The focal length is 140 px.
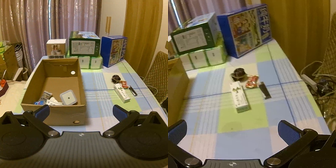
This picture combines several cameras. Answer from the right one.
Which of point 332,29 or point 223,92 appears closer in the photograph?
point 223,92

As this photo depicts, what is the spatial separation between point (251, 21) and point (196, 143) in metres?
0.619

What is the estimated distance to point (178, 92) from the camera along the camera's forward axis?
1.630ft

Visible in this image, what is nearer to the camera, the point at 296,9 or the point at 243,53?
the point at 243,53

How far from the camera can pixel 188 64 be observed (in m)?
0.680

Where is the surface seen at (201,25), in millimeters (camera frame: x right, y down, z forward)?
(-222, -269, 572)

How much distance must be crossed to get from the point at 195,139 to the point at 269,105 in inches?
10.17

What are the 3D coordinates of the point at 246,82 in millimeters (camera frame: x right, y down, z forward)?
(-24, -7, 562)

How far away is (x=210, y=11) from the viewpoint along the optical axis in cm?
142.0

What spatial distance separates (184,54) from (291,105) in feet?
1.815

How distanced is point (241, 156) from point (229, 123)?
12.1 centimetres

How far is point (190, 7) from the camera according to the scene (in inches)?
53.62

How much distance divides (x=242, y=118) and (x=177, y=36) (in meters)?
0.496

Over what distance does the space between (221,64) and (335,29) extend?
29.89 inches

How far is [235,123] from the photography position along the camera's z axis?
0.412 meters

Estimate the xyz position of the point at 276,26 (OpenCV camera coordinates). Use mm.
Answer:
(170, -374, 849)

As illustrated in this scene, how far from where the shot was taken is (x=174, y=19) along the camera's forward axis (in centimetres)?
139.2

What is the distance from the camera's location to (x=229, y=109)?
0.464m

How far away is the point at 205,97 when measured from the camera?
1.709 feet

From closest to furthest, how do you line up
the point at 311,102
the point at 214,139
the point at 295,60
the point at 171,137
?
1. the point at 171,137
2. the point at 214,139
3. the point at 311,102
4. the point at 295,60

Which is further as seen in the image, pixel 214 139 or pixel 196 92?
pixel 196 92

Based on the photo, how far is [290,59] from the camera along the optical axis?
3.325 feet

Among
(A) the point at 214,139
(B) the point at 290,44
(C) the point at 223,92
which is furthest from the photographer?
(B) the point at 290,44
